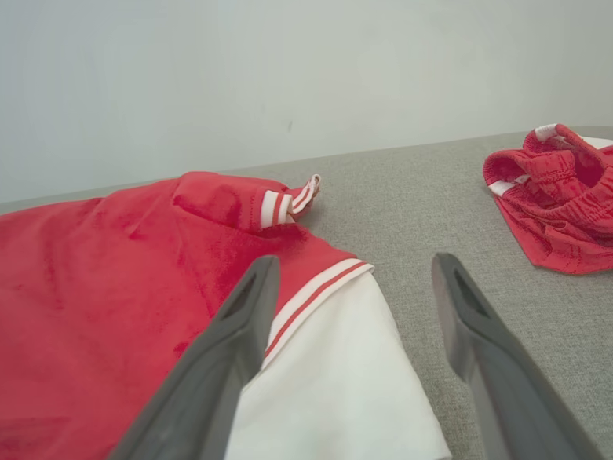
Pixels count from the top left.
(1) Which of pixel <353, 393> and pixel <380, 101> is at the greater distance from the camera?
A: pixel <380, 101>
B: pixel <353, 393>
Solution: A
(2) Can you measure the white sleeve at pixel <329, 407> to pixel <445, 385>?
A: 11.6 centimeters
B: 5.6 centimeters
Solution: B
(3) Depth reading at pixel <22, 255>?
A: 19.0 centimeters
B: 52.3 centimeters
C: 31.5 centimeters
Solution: C
